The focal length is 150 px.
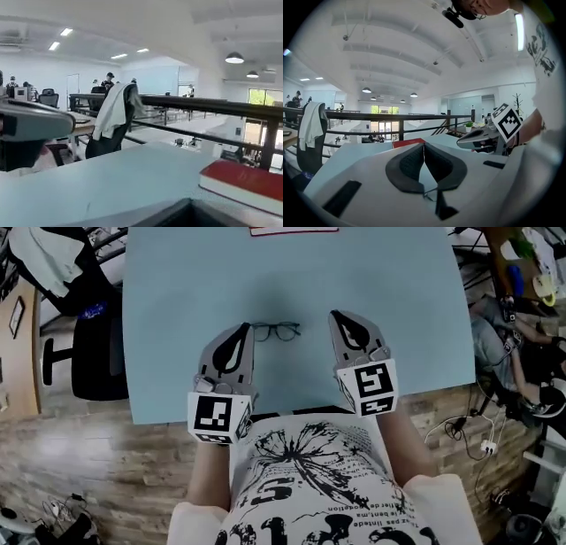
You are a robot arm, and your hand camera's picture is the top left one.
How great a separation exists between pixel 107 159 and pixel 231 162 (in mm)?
529

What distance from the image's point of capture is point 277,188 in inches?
10.84

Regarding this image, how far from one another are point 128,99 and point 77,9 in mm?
2579

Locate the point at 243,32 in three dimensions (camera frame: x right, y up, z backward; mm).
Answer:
(3191, 2859, -4062)

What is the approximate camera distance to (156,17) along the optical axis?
3.746 m

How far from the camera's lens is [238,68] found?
5.320 metres

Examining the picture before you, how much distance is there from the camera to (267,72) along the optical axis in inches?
172.09

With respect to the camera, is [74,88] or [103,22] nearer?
[103,22]

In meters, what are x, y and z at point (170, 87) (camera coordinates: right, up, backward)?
(1.035, 0.972, -5.626)

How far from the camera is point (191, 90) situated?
5481 millimetres

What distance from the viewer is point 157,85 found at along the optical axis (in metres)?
5.964

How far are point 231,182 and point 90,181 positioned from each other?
0.461 metres

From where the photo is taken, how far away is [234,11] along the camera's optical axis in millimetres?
3395

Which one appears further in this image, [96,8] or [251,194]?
[96,8]

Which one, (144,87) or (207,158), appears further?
(144,87)

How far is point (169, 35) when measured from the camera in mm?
4169

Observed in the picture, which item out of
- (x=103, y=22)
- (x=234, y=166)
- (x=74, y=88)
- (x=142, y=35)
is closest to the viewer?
(x=234, y=166)

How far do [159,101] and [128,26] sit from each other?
117.97 inches

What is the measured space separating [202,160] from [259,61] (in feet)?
19.648

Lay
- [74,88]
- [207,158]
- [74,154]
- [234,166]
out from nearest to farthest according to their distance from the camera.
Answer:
[234,166], [207,158], [74,154], [74,88]

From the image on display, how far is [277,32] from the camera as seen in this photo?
320.7 centimetres

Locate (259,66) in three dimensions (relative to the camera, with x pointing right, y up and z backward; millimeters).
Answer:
(4327, 1957, -4540)

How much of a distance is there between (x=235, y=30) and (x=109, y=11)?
3.955 m
